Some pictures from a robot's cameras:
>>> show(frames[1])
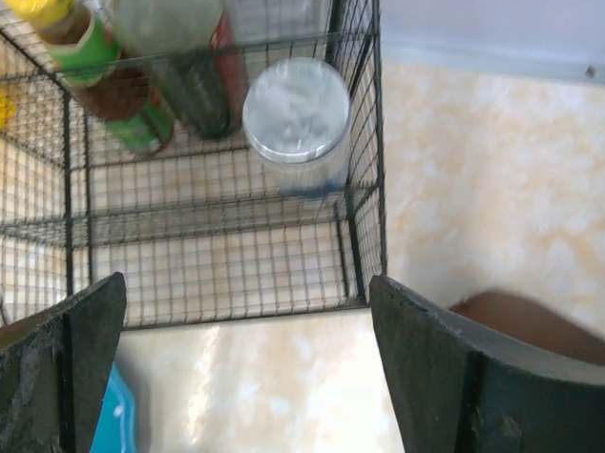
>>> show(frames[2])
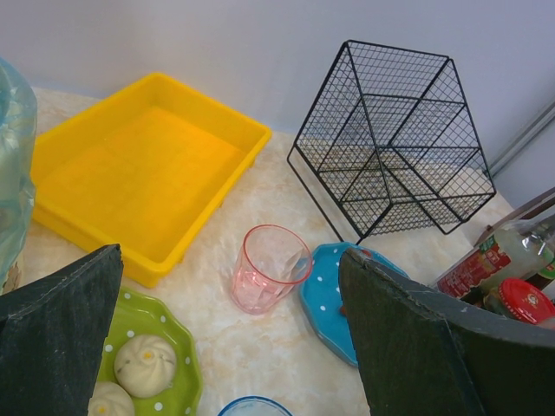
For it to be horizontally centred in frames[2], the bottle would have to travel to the left.
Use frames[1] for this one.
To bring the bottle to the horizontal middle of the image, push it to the right.
